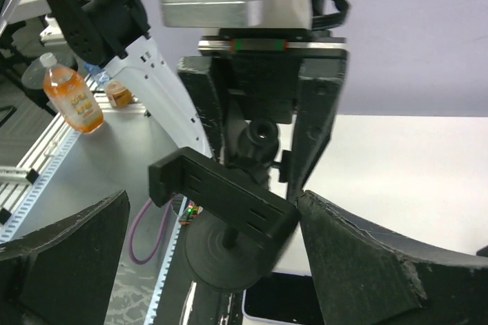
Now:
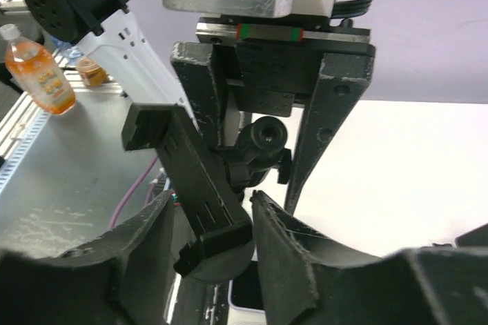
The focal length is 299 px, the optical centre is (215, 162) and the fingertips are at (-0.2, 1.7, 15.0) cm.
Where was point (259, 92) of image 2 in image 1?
[258, 100]
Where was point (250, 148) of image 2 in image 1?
[249, 145]
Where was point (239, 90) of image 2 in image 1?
[243, 100]
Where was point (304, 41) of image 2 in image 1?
[287, 50]
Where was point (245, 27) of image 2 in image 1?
[237, 41]
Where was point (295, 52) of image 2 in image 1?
[280, 60]
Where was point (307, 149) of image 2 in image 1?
[301, 146]
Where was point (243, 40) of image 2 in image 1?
[236, 52]
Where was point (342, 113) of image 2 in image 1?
[326, 111]
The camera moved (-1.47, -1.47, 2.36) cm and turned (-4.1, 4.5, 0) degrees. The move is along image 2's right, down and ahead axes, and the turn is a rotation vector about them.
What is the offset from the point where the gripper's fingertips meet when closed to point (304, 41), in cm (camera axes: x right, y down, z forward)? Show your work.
Same point in image 1: (287, 50)
Lens distortion: small
Without the rotation = (287, 50) rotated by (4.1, -4.5, 0) degrees = (264, 27)
Parallax in x = 264 - 304 = -40 px
Pixels from centre = 264 - 215 = 49 px
Depth = (focal length * move right - pixels from centre * move ahead) / parallax = (299 * (-1.47) - 49 * 2.36) / (-40) = (-439.53 - 115.64) / (-40) = -555.17 / (-40) = 13.9 cm
Right of the camera = (x - centre x) * depth / focal length = (304 - 215) * 13.9 / 299 = 4.1 cm
Down from the camera = (y - centre y) * depth / focal length = (41 - 162) * 13.9 / 299 = -5.6 cm
From the fingertips = (right, down, depth) - fingertips = (4.1, -5.6, 13.9) - (-0.2, 1.7, 15.0) = (4.3, -7.3, -1.1) cm
If I closed now, would that point be between the fingertips? no
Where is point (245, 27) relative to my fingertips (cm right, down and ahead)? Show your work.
Same point in image 1: (237, 41)
Lens distortion: small
Without the rotation = (237, 41) rotated by (4.1, -4.5, 0) degrees = (214, 16)
Parallax in x = 214 - 245 = -31 px
Pixels from centre = 214 - 215 = -1 px
Depth = (focal length * move right - pixels from centre * move ahead) / parallax = (299 * (-1.47) - (-1) * 2.36) / (-31) = (-439.53 - (-2.36)) / (-31) = -437.17 / (-31) = 14.1 cm
Right of the camera = (x - centre x) * depth / focal length = (245 - 215) * 14.1 / 299 = 1.4 cm
Down from the camera = (y - centre y) * depth / focal length = (27 - 162) * 14.1 / 299 = -6.4 cm
From the fingertips = (right, down, depth) - fingertips = (1.4, -6.4, 14.1) - (-0.2, 1.7, 15.0) = (1.6, -8.1, -0.9) cm
If I closed now, would that point be between the fingertips? no
